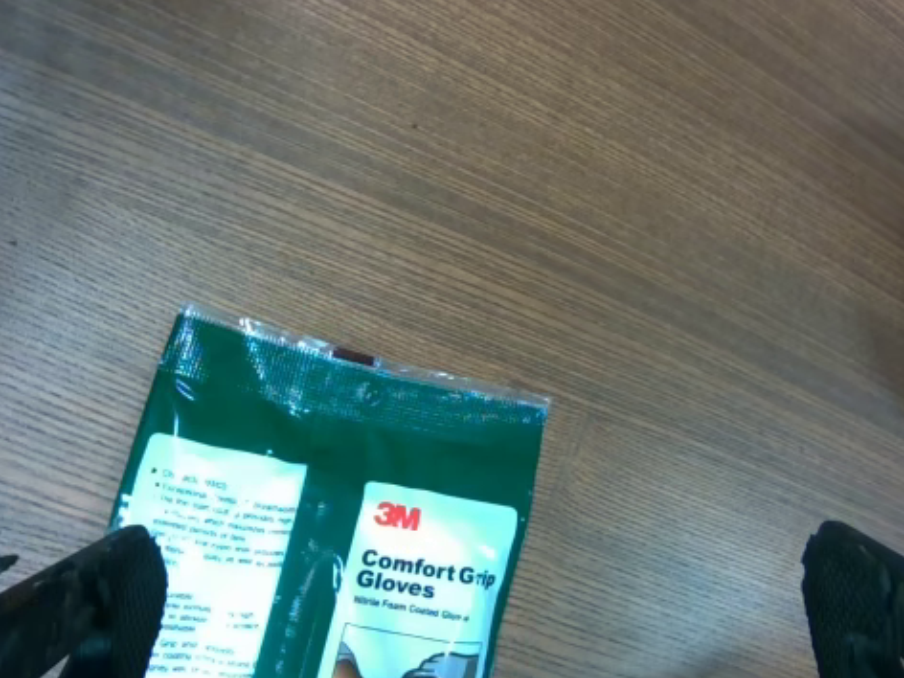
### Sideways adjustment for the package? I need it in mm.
left by 54

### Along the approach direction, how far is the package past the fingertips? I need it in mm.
97

